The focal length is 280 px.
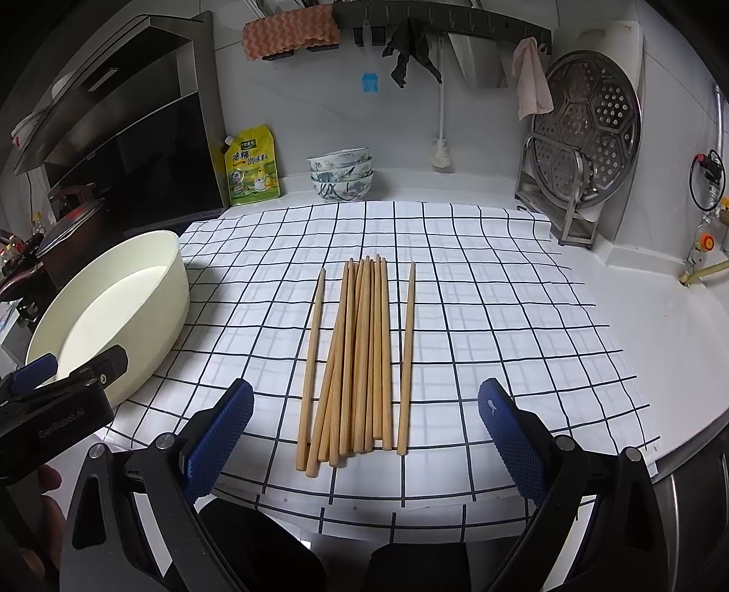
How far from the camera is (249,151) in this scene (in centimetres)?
51.3

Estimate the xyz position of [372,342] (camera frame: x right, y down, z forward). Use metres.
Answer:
(0.005, 0.028, 0.255)

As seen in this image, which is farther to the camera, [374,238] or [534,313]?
[374,238]

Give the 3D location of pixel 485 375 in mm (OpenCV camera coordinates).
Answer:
(103, 55, 223)

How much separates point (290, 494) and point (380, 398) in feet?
0.329

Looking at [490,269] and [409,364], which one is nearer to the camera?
[409,364]

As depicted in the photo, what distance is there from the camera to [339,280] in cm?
32.8

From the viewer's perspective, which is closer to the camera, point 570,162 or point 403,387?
point 403,387

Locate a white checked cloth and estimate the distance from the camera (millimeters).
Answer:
[501, 318], 270 millimeters

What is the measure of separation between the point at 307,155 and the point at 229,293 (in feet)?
1.256

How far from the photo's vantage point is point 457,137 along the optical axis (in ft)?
1.576

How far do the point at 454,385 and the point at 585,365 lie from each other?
0.146m

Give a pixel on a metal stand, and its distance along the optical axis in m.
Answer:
[579, 184], 0.310 m

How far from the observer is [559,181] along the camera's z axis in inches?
14.53

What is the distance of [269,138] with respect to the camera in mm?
499

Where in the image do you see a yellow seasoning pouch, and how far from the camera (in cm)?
[250, 165], 52.6 cm

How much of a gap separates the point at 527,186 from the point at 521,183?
0.016 metres

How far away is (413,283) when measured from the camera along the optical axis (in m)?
0.315

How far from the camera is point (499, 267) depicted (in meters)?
0.335

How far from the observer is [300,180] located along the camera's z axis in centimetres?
56.5
